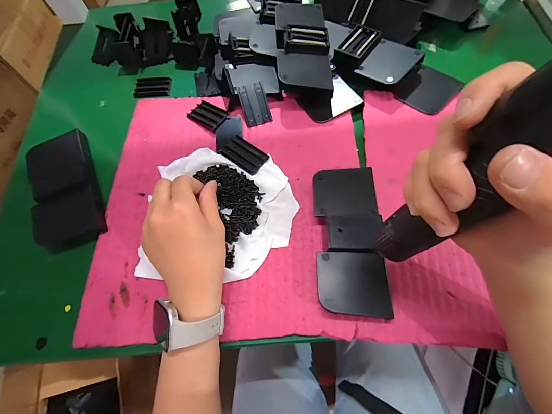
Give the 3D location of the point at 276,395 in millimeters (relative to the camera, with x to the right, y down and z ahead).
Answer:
(1, 302, 469)

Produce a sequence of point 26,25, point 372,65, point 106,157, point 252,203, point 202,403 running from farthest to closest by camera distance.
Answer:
point 26,25 > point 106,157 > point 372,65 > point 252,203 > point 202,403

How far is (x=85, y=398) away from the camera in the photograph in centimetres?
84.8

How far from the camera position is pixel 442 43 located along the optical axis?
0.459 meters

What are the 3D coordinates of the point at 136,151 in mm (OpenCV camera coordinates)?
(-186, -74, 392)

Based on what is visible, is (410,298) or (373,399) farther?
(373,399)

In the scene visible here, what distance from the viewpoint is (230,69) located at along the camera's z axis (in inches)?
16.24

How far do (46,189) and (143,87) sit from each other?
200 mm

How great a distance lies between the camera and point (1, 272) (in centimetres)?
37.0

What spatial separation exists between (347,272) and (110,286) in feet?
0.845

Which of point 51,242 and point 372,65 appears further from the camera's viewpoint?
point 372,65

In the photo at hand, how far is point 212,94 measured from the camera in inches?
17.18

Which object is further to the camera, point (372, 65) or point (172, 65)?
point (172, 65)

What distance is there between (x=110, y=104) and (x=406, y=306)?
1.849ft

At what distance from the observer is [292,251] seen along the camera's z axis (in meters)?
0.328

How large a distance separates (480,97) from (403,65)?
0.307 metres

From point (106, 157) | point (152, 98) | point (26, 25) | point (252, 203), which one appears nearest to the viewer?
point (252, 203)

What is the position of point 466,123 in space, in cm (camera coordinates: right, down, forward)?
(8.5, -3.7, 13.1)

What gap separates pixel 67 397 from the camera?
0.874 meters

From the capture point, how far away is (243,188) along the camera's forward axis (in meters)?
0.349

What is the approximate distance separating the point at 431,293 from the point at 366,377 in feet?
0.854

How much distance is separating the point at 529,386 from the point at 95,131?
647 millimetres

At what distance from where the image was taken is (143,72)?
0.466m
